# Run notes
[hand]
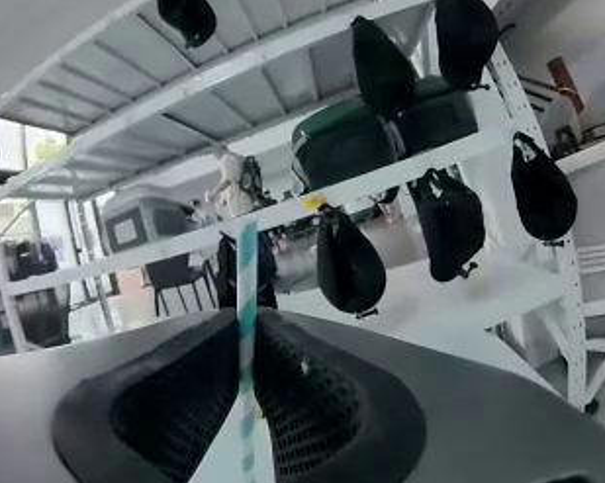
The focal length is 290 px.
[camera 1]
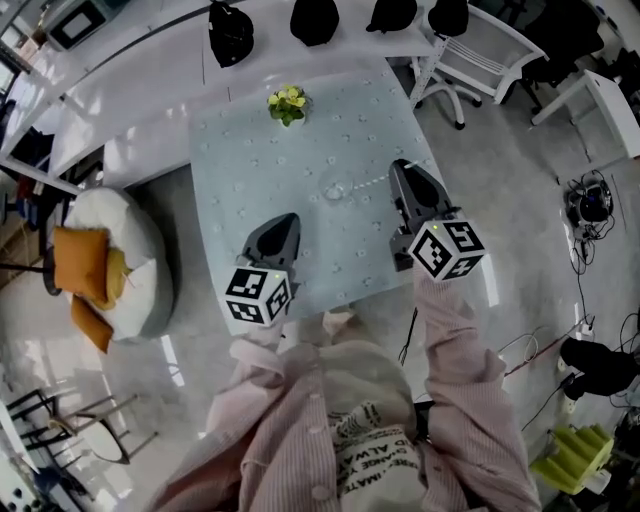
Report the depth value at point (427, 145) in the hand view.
approx. 872 mm
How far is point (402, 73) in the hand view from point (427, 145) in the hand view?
approx. 324 mm
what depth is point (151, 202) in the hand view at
approx. 1024 mm
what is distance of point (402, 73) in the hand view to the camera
approx. 601 mm
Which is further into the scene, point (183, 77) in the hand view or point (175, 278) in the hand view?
point (175, 278) in the hand view
